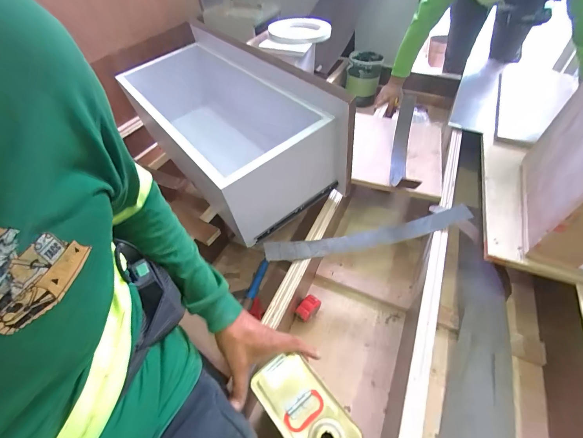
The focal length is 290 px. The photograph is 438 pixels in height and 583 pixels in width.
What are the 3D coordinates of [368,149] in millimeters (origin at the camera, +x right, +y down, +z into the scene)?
(300, -267, 1107)

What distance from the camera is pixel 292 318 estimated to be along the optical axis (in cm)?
73.8

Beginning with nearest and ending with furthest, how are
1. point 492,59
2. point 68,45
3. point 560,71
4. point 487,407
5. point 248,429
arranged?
point 68,45 → point 248,429 → point 487,407 → point 492,59 → point 560,71

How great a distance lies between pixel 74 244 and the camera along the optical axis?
207mm

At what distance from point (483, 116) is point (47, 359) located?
1449 millimetres

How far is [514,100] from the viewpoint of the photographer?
5.374ft

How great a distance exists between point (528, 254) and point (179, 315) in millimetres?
735

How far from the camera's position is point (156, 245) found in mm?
418

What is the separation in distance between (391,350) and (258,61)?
2.616ft

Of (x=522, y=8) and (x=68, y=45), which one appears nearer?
(x=68, y=45)

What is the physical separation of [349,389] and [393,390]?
9.5 cm

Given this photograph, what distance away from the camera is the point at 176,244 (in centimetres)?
43.5

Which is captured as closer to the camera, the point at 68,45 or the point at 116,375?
the point at 68,45

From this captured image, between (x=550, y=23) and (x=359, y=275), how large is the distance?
1357mm

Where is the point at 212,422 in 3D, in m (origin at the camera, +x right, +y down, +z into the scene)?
(-0.099, 0.256, 0.361)

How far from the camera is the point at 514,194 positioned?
800mm

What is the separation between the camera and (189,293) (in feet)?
1.455

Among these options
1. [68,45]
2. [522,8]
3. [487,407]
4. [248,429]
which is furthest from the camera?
[522,8]

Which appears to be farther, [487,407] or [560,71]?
[560,71]

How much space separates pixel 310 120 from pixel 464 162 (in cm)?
66.4

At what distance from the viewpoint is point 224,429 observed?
35.7 centimetres

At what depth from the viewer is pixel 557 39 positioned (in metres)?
1.241

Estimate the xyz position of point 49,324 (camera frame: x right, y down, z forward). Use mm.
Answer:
(-171, 75, 203)
